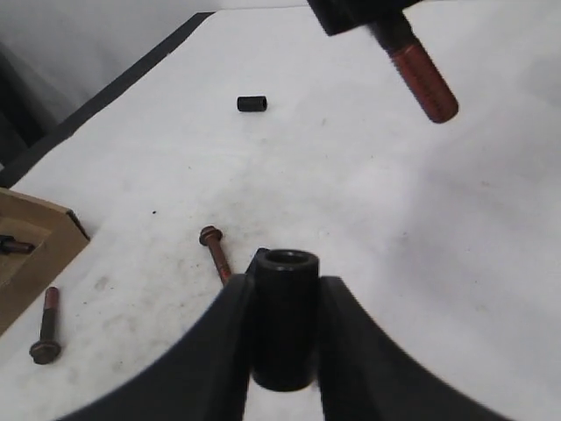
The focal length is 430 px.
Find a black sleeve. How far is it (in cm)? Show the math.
Position in the image: (282, 329)
Edges: (283, 249), (283, 391)
Size in pixels = 391 - 249 = 142 px
Real size ~ 3.6 cm
Distance from the camera = focal length * real size / size in pixels = 430 * 3.6 / 142 = 10.9 cm
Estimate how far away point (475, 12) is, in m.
0.580
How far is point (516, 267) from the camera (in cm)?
29.4
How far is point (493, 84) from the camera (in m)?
0.452
